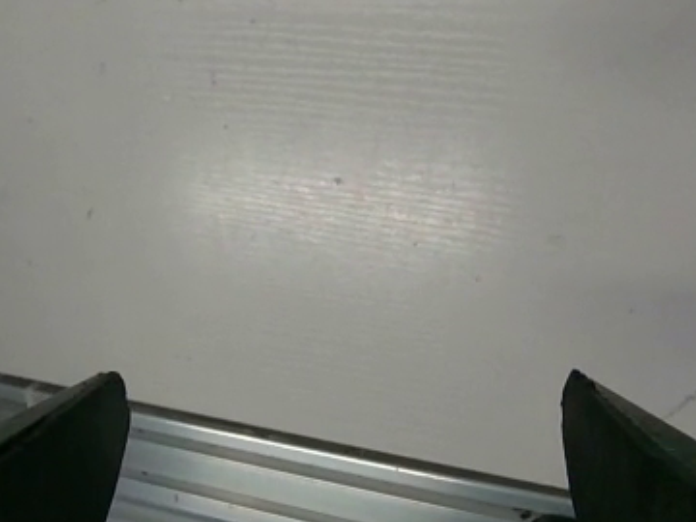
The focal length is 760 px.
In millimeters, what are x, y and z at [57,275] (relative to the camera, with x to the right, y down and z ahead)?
(-164, 8, 431)

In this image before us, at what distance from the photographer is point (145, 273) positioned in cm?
40.5

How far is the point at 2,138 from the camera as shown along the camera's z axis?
416 mm

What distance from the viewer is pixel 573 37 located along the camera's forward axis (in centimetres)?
28.9

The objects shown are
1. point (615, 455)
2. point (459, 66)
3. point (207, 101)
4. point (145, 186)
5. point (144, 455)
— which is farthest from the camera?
point (144, 455)

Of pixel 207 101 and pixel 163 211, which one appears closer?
pixel 207 101

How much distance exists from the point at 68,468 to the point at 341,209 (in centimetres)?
23.9

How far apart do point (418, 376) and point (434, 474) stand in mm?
54

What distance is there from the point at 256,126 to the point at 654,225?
0.18 meters

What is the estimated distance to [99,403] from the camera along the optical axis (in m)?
0.13

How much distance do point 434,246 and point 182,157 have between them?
13.2cm

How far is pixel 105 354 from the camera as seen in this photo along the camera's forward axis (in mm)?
434

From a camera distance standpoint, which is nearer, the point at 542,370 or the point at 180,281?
the point at 542,370

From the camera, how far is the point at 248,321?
38.8 centimetres

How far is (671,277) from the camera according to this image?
0.984 feet

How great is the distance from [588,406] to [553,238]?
0.20 metres

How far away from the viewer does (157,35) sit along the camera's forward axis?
14.15 inches

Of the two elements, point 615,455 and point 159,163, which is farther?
point 159,163

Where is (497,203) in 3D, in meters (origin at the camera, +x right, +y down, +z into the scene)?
(0.063, -0.024, 0.319)

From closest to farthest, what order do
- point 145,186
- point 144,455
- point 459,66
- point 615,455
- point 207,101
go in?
point 615,455
point 459,66
point 207,101
point 145,186
point 144,455

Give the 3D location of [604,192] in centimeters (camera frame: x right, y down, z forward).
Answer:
(10.2, -2.7, 30.1)

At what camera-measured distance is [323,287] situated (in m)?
0.36

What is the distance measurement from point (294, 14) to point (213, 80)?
51 mm
